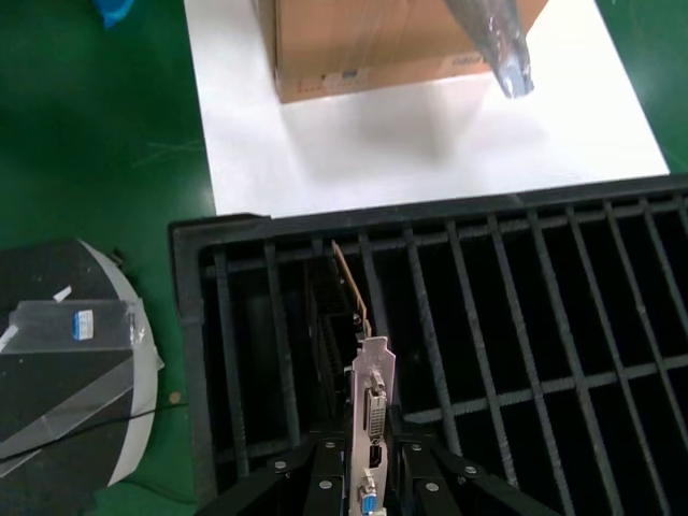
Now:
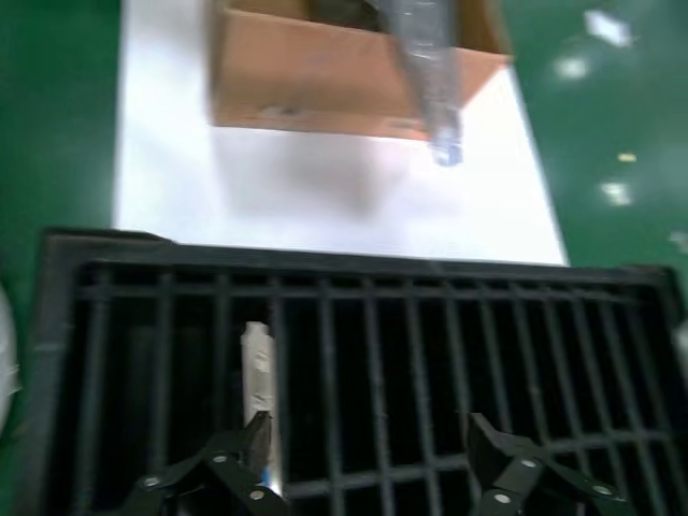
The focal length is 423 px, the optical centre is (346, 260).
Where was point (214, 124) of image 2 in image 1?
[282, 102]
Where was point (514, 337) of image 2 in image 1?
[612, 257]
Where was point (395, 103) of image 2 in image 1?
[453, 40]
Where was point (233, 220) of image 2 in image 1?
[315, 189]
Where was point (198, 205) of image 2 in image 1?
[282, 181]
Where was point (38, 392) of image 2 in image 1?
[191, 355]
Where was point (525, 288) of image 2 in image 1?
[620, 206]
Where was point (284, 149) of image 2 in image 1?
[350, 112]
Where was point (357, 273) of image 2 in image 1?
[438, 218]
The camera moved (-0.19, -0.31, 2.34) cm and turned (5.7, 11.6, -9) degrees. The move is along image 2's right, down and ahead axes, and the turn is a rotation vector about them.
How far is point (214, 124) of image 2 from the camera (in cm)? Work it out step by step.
Same point in image 1: (282, 102)
Lens distortion: small
Corrected for the turn = (282, 102) rotated by (-5.7, -11.6, 9) degrees = (218, 127)
Disparity in x = 218 - 214 = 4 px, too small to triangulate
Estimated depth ≈ 49.3 cm
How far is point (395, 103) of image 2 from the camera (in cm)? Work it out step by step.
Same point in image 1: (453, 40)
Lens distortion: small
Corrected for the turn = (453, 40) rotated by (-5.7, -11.6, 9) degrees = (390, 109)
Disparity in y = 109 - 103 = 6 px, too small to triangulate
Estimated depth ≈ 50.6 cm
